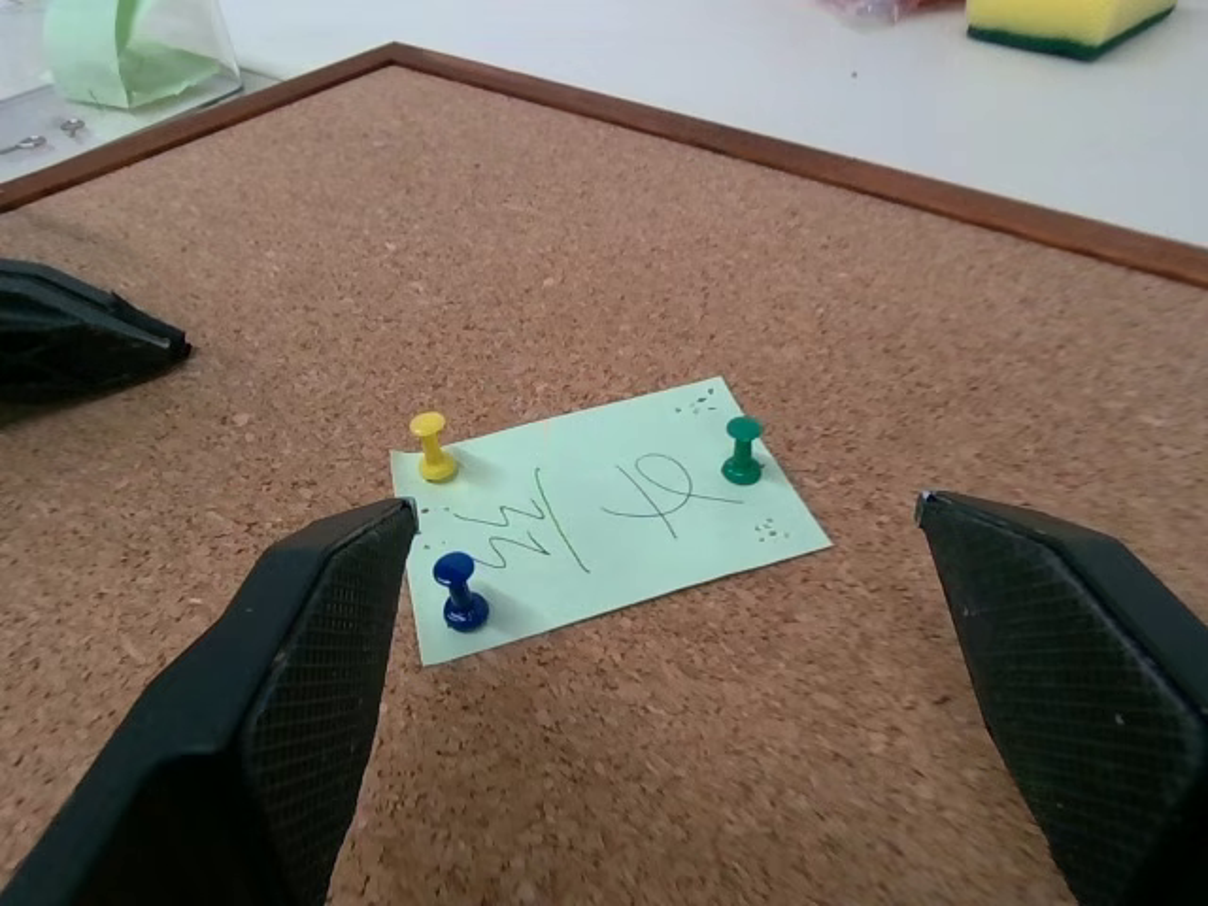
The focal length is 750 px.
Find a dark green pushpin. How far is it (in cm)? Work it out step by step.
Location: (742, 448)
Edges: (741, 416), (741, 484)
Size in the image = 484 − 416 = 68 px
True size ≈ 1.4 cm
Distance = focal length × true size / size in the image = 750 × 1.4 / 68 = 15.4 cm
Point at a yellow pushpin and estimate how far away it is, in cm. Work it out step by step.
Location: (433, 444)
Edges: (425, 411), (441, 481)
Size in the image = √((441 − 425)² + (481 − 411)²) = 72 px
True size ≈ 1.4 cm
Distance = focal length × true size / size in the image = 750 × 1.4 / 72 = 14.6 cm
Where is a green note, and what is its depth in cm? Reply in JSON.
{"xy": [610, 518], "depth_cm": 14.1}
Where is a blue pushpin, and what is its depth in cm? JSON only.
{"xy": [455, 589], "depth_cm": 12.0}
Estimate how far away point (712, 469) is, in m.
0.149
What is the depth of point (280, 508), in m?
0.146
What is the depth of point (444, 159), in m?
0.259
